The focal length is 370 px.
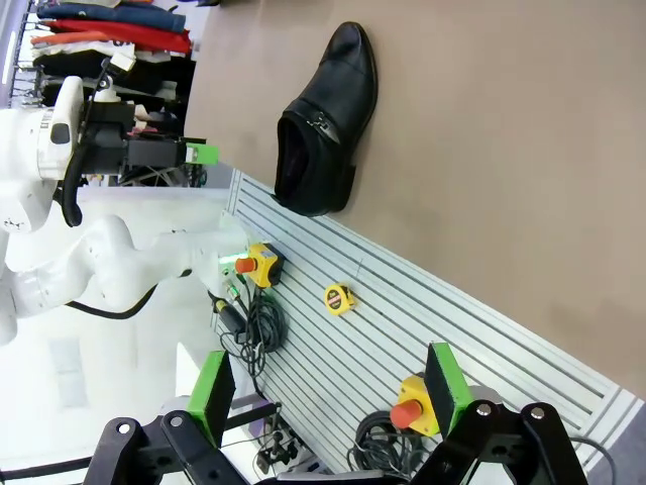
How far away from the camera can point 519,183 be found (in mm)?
329

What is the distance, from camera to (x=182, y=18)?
4.749ft

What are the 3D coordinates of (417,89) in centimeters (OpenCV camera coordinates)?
(11.5, -19.2, 40.6)

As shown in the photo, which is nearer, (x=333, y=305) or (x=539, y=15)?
(x=539, y=15)

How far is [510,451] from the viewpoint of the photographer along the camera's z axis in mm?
85

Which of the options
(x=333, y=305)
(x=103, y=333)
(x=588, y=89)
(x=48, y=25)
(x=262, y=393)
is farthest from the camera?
(x=103, y=333)

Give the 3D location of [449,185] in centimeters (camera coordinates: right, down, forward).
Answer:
(14.2, -7.1, 39.0)

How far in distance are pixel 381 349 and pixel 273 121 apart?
457 mm

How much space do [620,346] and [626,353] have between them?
1.0 cm

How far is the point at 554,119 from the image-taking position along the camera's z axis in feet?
0.960

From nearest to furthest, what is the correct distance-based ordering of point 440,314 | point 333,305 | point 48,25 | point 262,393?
point 440,314
point 333,305
point 262,393
point 48,25

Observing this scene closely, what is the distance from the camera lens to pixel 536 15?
0.281 metres

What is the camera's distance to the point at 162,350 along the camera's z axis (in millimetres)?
2176

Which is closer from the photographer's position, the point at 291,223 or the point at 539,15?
the point at 539,15

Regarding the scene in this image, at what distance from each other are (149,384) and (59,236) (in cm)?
122.9

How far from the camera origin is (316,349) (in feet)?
2.594

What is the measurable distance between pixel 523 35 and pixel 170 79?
171.1 centimetres

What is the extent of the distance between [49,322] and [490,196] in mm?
2137

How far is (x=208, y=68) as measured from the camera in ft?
2.666

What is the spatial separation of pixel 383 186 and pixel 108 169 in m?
0.336

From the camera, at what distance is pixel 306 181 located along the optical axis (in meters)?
0.450

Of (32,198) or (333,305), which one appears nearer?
(32,198)

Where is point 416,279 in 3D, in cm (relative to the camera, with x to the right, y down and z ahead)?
(15.5, 5.1, 59.1)
